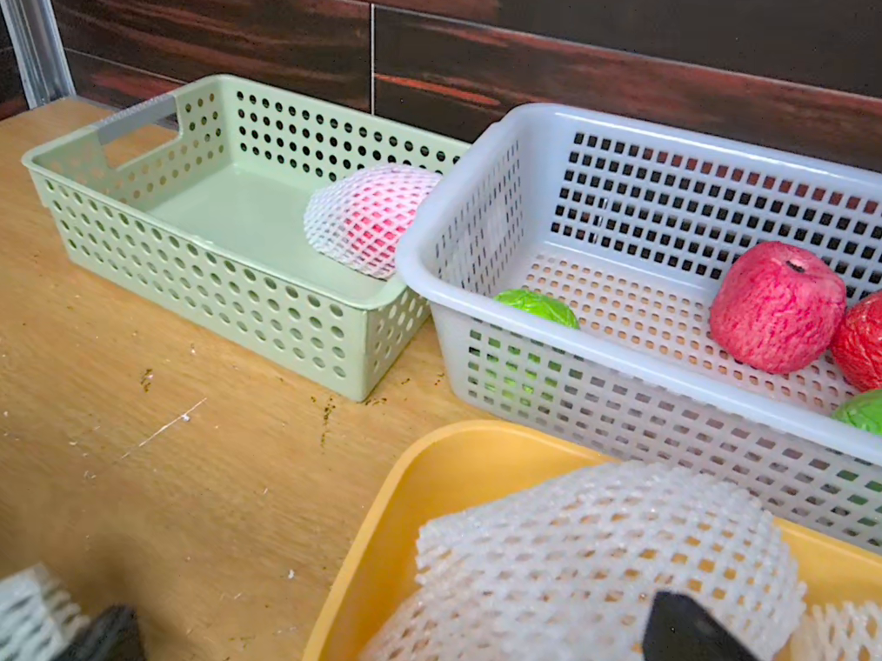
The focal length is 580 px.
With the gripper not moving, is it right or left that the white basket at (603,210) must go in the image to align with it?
left

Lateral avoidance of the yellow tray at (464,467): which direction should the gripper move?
left

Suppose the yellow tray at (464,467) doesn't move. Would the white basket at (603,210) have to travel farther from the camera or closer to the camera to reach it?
closer

